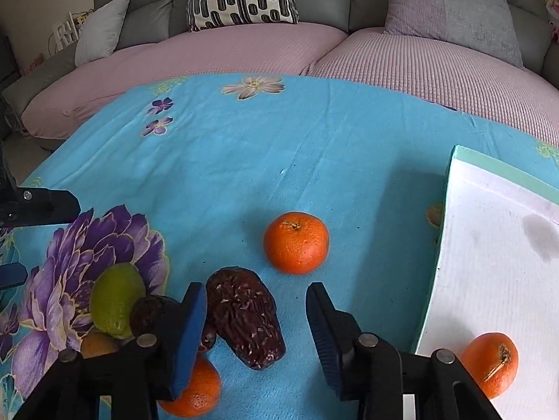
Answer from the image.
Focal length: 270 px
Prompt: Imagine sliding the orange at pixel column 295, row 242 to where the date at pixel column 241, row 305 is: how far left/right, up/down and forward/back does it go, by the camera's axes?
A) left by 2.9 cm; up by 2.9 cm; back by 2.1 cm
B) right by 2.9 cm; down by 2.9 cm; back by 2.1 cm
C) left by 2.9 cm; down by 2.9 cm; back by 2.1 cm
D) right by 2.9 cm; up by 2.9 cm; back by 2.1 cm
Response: C)

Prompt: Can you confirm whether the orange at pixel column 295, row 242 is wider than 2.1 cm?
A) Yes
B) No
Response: A)

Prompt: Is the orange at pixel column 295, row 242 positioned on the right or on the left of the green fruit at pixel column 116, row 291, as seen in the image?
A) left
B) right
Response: B)

